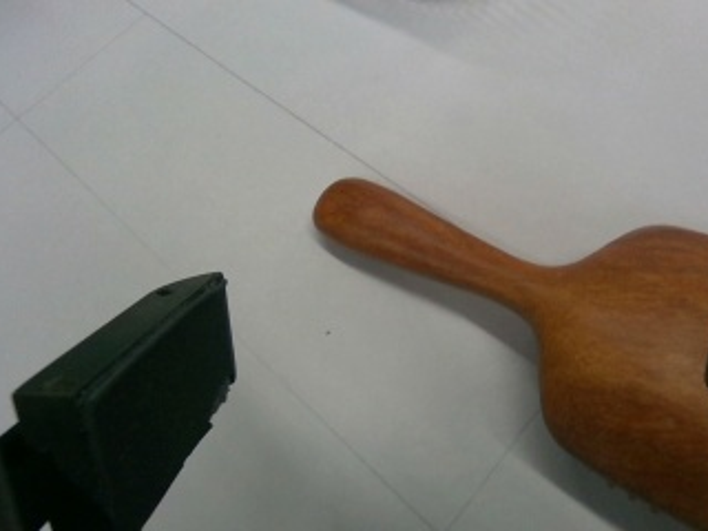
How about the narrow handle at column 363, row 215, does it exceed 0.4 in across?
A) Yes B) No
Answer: A)
